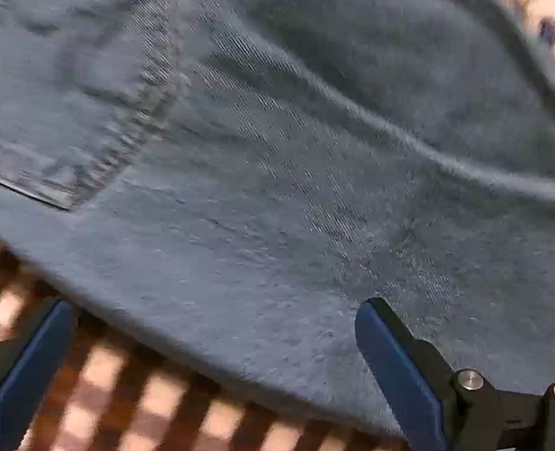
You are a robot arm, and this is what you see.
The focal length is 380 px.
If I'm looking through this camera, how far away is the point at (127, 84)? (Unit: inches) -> Around 7.0 inches.
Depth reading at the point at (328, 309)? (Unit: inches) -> Around 6.9 inches.
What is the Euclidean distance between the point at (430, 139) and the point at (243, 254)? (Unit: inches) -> Around 4.2 inches.
